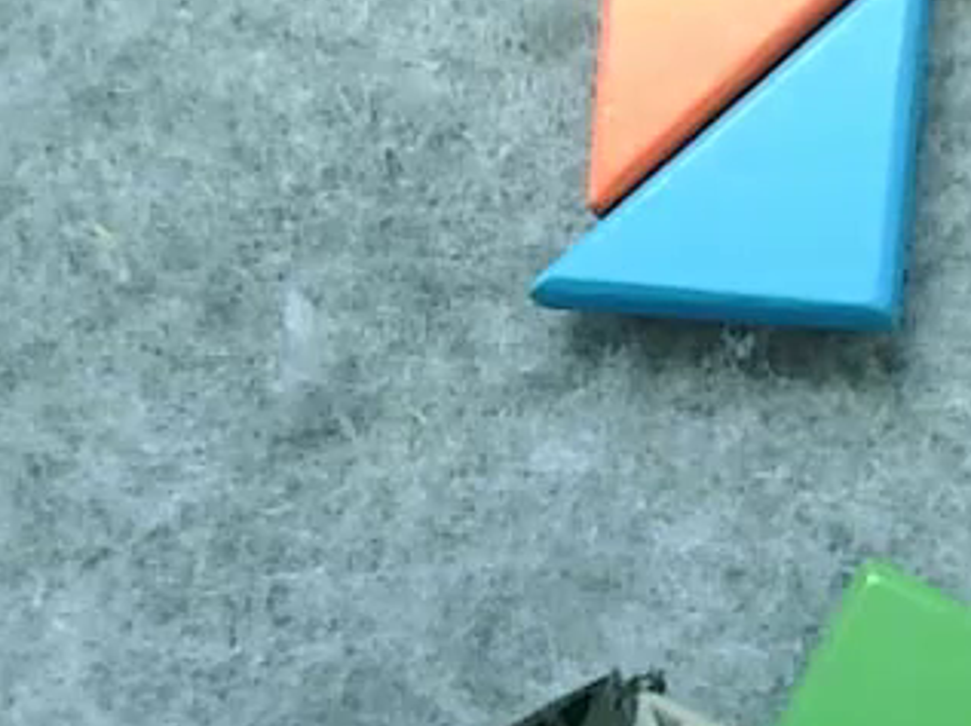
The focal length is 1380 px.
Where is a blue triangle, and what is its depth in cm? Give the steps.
Location: (776, 222)
Edges: (724, 116), (897, 315)
Apparent size = √((897 − 724)² + (315 − 116)²) = 264 px
True size ≈ 2.4 cm
Distance from the camera = focal length × true size / apparent size = 1380 × 2.4 / 264 = 12.5 cm
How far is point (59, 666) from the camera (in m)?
0.144
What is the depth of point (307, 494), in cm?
14.0
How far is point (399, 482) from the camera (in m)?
0.139
